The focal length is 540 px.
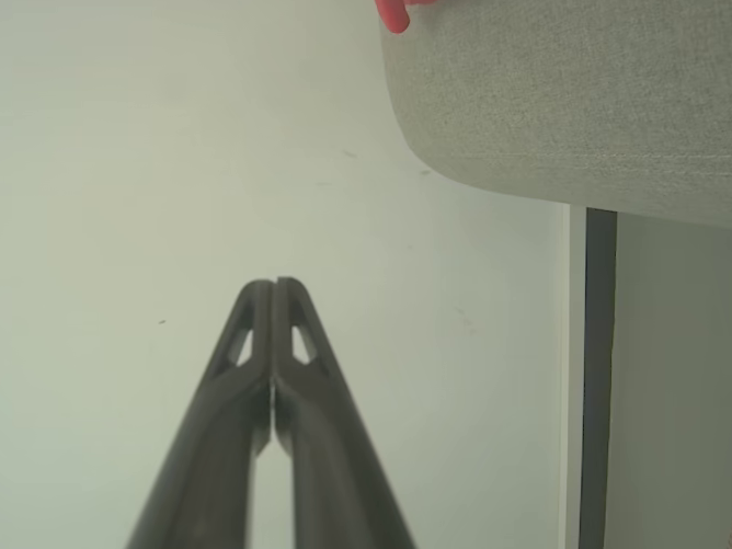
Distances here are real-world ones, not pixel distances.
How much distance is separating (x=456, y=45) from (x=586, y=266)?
1.731 ft

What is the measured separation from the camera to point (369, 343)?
0.70 m

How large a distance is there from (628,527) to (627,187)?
2.187ft

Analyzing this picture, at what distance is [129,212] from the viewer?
57.5 cm

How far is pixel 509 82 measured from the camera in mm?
261

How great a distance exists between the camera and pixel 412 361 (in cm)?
72.0

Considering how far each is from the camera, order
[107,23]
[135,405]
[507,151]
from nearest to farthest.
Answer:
[507,151]
[107,23]
[135,405]

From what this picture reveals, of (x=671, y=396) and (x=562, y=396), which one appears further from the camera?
(x=562, y=396)

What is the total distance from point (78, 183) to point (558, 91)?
20.17 inches

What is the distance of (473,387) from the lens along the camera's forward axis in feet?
2.48

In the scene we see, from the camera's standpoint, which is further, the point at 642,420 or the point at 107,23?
the point at 642,420

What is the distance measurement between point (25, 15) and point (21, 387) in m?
0.42

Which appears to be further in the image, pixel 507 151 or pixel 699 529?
pixel 699 529

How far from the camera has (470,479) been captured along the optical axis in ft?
2.59

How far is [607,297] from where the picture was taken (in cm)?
71.7

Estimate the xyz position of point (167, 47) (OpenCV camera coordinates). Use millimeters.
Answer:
(-216, -248, 543)

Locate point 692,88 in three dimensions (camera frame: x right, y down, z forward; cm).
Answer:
(10.2, -5.9, 17.7)

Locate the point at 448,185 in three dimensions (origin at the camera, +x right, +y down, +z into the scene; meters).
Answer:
(0.100, -0.110, 0.673)

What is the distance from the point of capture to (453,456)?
77.2 cm

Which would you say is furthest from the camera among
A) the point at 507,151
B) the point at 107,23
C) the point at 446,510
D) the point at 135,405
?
the point at 446,510

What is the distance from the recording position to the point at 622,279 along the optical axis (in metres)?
0.68

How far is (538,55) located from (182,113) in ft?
1.45

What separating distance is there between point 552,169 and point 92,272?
0.51 metres
